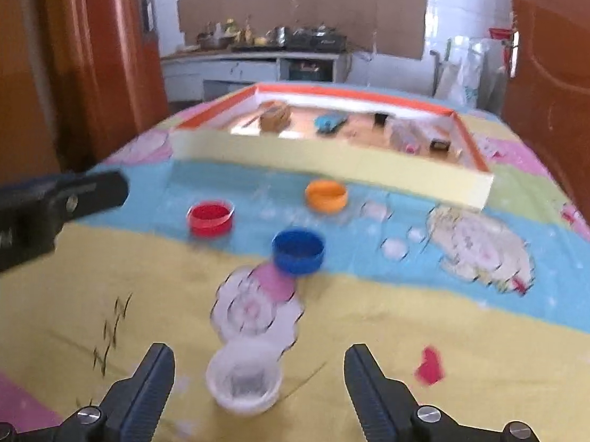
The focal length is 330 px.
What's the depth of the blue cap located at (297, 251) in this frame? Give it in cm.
about 19.3 cm

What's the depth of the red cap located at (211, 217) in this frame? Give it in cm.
about 21.8 cm

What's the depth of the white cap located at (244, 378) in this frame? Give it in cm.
about 13.3 cm

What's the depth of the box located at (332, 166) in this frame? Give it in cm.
about 26.1 cm

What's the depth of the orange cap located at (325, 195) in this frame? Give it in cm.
about 23.7 cm

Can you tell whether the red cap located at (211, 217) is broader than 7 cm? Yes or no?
no

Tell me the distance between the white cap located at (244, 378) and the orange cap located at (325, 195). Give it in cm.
about 15.4 cm

